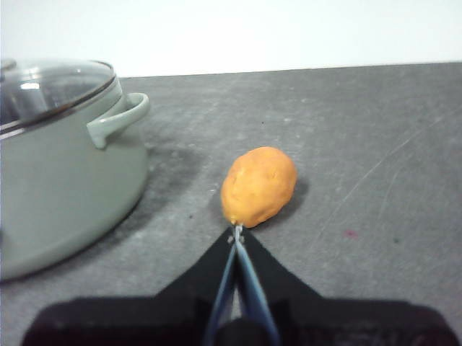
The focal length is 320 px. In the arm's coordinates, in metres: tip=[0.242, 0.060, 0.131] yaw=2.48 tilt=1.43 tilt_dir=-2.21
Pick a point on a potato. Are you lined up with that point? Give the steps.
Potato: at (259, 184)
Where the gripper would land, going straight down: below the picture
Error right in the picture ~ 0.014 m
Error up in the picture ~ 0.141 m
Picture right, in the arm's axes = (cos(yaw), sin(yaw)) = (cos(2.48), sin(2.48)) = (-0.789, 0.614)
Picture up, in the arm's axes = (-sin(yaw), cos(yaw)) = (-0.614, -0.789)
Move = error right * picture right + error up * picture up = 0.014 * (-0.789, 0.614) + 0.141 * (-0.614, -0.789) = (-0.098, -0.103) m
Goal = tip + move = (0.242, 0.060) + (-0.098, -0.103) = (0.144, -0.043) m
Distance to move = sqrt((-0.098)**2 + (-0.103)**2) = 0.142 m
Lined up (within 0.02 m)? 0.142 >= 0.02, so no
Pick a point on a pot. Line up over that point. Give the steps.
Pot: at (66, 174)
Where the gripper would land, going straight down: below the picture
Error right in the picture ~ -0.142 m
Error up in the picture ~ 0.127 m
Picture right, in the arm's axes = (cos(yaw), sin(yaw)) = (cos(2.48), sin(2.48)) = (-0.789, 0.614)
Picture up, in the arm's axes = (-sin(yaw), cos(yaw)) = (-0.614, -0.789)
Move = error right * picture right + error up * picture up = -0.142 * (-0.789, 0.614) + 0.127 * (-0.614, -0.789) = (0.034, -0.187) m
Goal = tip + move = (0.242, 0.060) + (0.034, -0.187) = (0.276, -0.127) m
Distance to move = sqrt(0.034**2 + (-0.187)**2) = 0.190 m
Lined up to begin with (within 0.02 m)? 0.190 >= 0.02, so no
